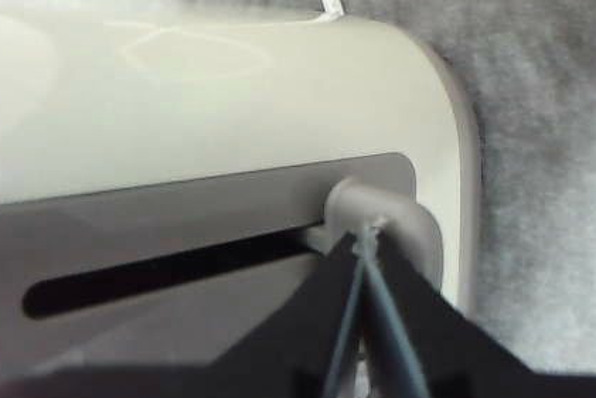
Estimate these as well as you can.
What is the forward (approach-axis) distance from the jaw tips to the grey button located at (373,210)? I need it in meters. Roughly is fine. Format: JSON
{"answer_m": 0.02}

